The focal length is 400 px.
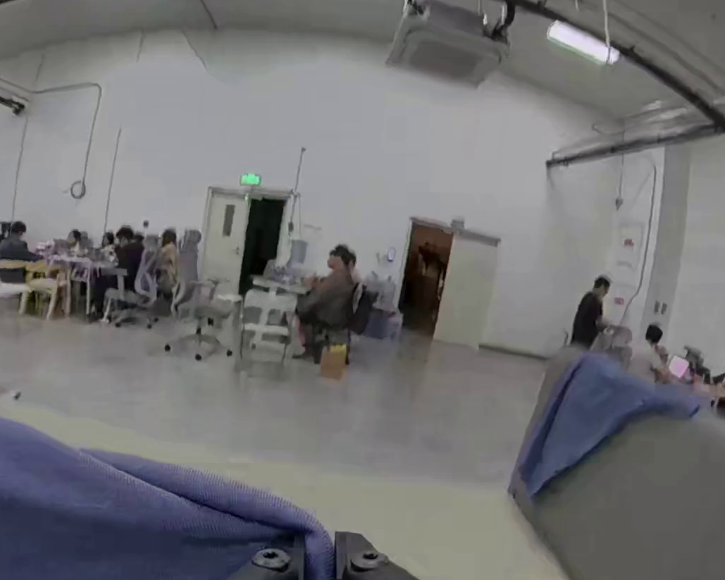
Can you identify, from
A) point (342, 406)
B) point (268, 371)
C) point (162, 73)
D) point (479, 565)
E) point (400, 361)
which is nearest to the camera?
point (479, 565)

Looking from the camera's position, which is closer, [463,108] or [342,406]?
[342,406]

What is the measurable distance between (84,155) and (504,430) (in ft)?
26.608

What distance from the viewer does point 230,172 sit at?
6587 mm

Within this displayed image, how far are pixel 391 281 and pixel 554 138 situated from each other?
427.6 cm

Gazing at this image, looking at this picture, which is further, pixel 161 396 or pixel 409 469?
pixel 161 396

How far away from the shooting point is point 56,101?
6.046 m

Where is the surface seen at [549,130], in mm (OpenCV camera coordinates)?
(3580, -3172, 6932)

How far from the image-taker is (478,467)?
93.55 inches

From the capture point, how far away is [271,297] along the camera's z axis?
132.23 inches

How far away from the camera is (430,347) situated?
6.353 metres

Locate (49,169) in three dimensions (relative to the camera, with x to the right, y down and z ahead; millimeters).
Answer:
(-5978, -2749, 6160)

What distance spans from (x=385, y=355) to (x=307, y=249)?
8.329 ft

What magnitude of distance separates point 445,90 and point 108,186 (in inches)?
248.51

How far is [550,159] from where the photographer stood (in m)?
6.958

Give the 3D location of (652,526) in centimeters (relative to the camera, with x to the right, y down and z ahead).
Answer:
(55.9, 39.2, 52.9)

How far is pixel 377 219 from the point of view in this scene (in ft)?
22.517

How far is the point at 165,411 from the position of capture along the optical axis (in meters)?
2.287

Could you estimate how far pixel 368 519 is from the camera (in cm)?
86.7

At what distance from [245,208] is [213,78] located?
2578 mm

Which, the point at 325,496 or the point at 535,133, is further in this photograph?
the point at 535,133

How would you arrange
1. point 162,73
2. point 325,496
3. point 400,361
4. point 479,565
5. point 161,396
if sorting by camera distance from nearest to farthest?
point 479,565
point 325,496
point 161,396
point 400,361
point 162,73

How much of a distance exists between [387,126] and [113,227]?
5206 millimetres
